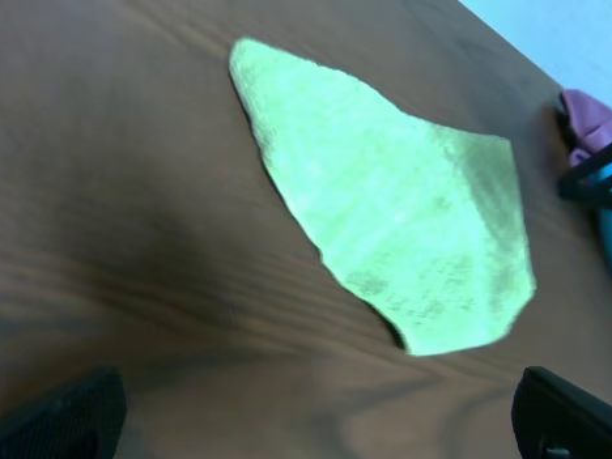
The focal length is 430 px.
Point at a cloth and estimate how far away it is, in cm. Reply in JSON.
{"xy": [396, 185], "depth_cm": 30.9}
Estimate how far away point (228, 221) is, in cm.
23.7
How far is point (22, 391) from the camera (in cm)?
15.8
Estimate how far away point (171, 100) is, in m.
0.246
